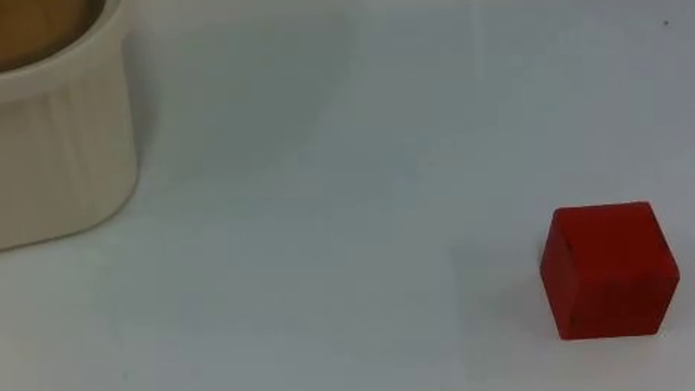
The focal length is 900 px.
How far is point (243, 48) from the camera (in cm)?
69.0
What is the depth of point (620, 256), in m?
0.456
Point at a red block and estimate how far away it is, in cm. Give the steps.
Pixel: (609, 270)
Opposite edges: (542, 276), (676, 266)
Span in the image = sqrt((676 - 542)**2 + (276 - 266)**2) = 134 px
Real span ~ 7.1 cm
Distance = focal length * real span / span in the image = 900 * 7.1 / 134 = 47.7 cm
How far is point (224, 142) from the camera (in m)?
0.617
